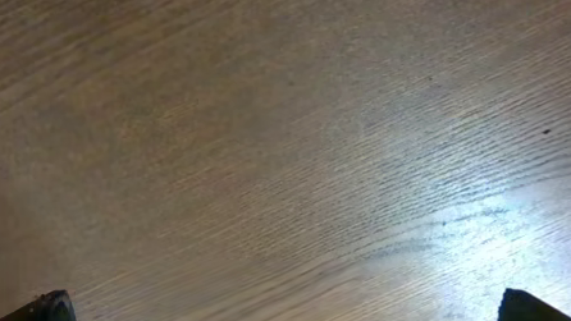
The vector from the surface at (161, 102) to the surface at (552, 238) has a length of 24.6 centimeters.
From the viewpoint of this photo, the surface at (67, 289) is 22.8 centimeters away.
The range from the camera to the surface at (401, 280) is 25.5 centimeters.
From the lens, the surface at (478, 184) is about 24.1 centimeters away.
Relative to the camera, the surface at (287, 310) sits at a depth of 25.1 centimeters.
From the look of it, the surface at (552, 238) is 26.0 centimeters from the camera.
From the look of it, the surface at (279, 250) is 23.8 centimeters from the camera.
